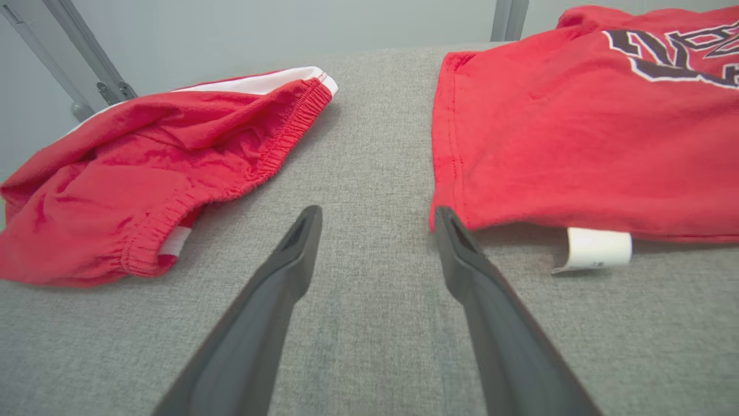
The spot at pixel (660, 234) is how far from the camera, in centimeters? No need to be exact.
About 12 centimeters from the camera.
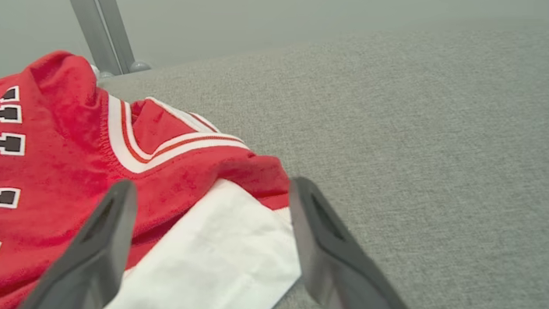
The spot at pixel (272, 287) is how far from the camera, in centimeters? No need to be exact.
About 16 centimeters from the camera.
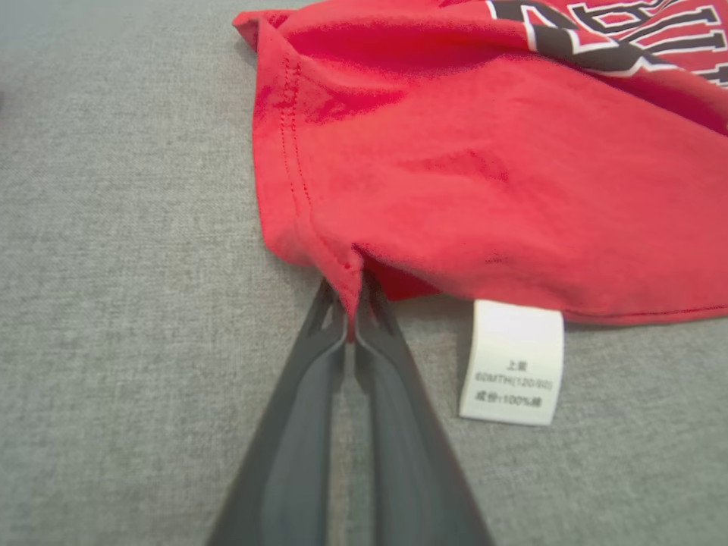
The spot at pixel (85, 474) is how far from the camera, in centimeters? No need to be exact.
About 8 centimeters from the camera.
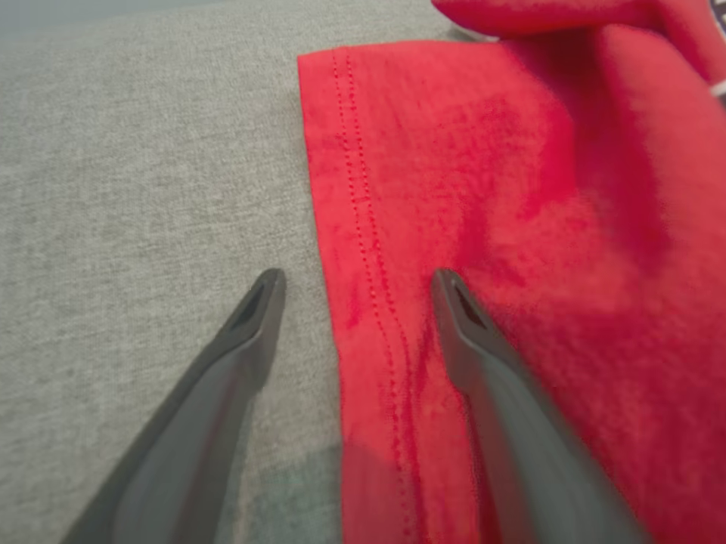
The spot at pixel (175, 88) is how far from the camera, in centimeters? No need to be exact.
About 13 centimeters from the camera.
